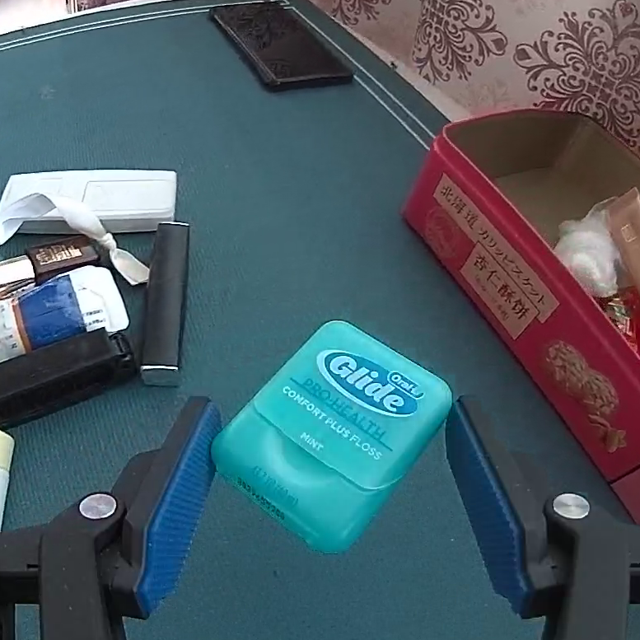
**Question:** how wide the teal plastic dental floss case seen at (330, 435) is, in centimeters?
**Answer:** 3.7

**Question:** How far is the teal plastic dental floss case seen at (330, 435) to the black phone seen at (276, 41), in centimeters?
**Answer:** 38.7

